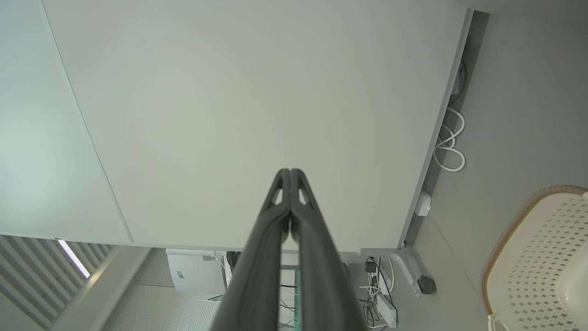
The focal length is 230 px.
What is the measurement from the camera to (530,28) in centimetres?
46.5

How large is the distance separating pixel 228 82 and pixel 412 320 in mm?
1236

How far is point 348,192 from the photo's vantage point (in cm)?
84.2

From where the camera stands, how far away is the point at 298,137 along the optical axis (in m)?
0.742

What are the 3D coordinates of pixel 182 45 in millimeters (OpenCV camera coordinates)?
(-307, -331, 618)

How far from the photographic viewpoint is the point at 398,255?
0.955m

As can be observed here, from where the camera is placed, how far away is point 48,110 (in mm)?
704

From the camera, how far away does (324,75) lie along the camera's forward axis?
25.57 inches

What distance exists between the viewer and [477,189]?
63.1 cm

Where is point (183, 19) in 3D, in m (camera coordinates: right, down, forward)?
(-0.290, -0.386, 0.587)

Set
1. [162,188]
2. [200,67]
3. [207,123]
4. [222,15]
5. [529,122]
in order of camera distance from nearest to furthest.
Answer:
[529,122] → [222,15] → [200,67] → [207,123] → [162,188]

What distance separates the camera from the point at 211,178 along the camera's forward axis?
2.708ft

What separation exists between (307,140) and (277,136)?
3.87 inches

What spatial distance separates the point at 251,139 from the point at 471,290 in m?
0.824

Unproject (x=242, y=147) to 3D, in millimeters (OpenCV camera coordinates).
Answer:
(-170, -53, 764)

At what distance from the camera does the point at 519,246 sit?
0.372m

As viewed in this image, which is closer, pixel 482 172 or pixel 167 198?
pixel 482 172

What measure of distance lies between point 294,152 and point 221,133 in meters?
0.249

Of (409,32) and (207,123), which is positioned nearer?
(409,32)

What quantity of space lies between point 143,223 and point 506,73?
4.381 ft

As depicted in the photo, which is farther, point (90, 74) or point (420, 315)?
point (420, 315)

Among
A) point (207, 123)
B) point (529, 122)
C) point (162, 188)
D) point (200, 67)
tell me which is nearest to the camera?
point (529, 122)

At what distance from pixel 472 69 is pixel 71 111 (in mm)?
1276
